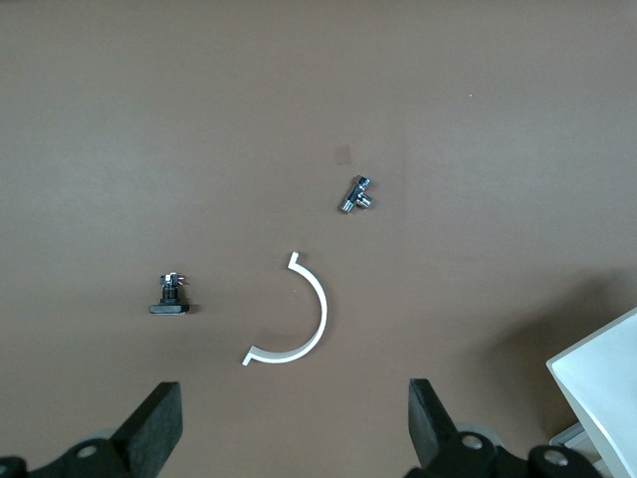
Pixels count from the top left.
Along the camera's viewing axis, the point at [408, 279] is 60cm out.
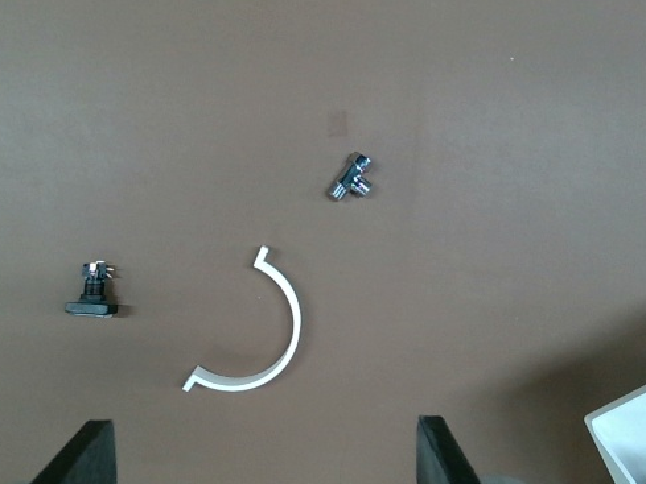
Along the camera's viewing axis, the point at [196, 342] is 60cm out.
